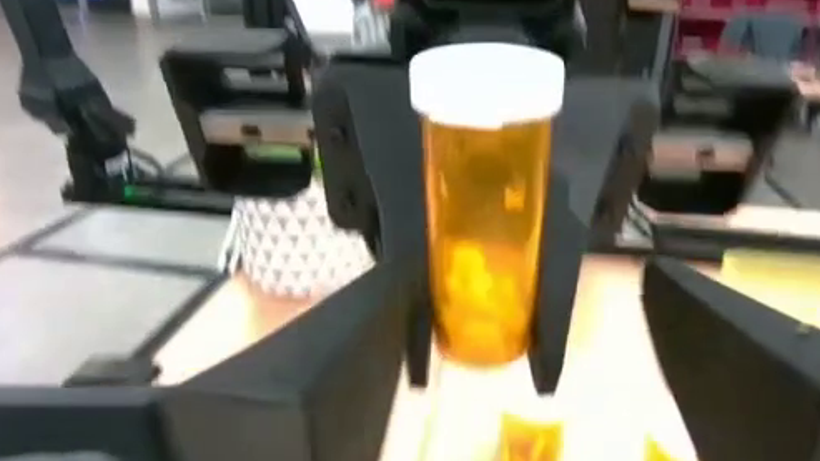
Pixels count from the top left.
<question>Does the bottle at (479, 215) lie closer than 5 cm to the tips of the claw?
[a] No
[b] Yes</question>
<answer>b</answer>
